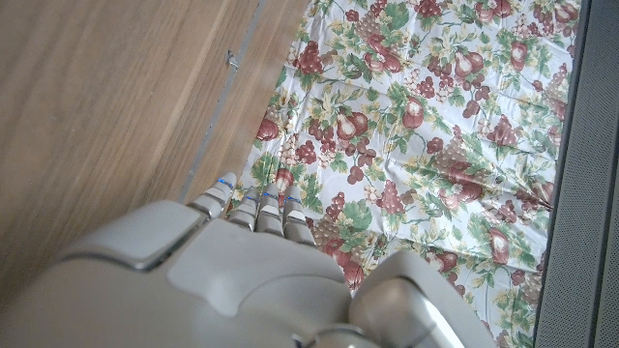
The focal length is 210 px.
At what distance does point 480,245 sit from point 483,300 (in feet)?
0.428

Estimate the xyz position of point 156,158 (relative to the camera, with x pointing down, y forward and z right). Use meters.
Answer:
(-0.018, 0.194, -0.135)

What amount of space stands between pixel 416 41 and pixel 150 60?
690 millimetres

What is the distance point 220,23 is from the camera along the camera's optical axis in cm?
21.8

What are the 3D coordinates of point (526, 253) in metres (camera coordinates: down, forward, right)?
(0.180, 0.561, 0.579)

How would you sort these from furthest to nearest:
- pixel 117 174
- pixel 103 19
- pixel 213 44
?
1. pixel 213 44
2. pixel 117 174
3. pixel 103 19

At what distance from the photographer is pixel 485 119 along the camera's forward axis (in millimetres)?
608

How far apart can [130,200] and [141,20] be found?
126 millimetres

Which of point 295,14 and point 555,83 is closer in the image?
point 295,14

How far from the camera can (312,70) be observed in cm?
55.6

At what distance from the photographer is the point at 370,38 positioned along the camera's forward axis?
0.594 metres

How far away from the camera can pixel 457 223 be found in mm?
560

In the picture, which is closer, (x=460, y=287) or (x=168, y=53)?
(x=168, y=53)

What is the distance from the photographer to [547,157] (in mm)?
609

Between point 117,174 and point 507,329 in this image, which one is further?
point 507,329

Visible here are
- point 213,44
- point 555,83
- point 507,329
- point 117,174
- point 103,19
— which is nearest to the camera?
point 103,19

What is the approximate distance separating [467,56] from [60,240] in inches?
34.14

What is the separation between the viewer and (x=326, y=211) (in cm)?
51.3

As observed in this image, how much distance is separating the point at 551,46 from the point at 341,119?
68.4cm

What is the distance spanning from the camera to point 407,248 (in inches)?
20.88

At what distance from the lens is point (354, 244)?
52.6cm

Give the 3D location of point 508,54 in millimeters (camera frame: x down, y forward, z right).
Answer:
(-339, 630, 596)

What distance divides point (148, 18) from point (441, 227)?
640 millimetres
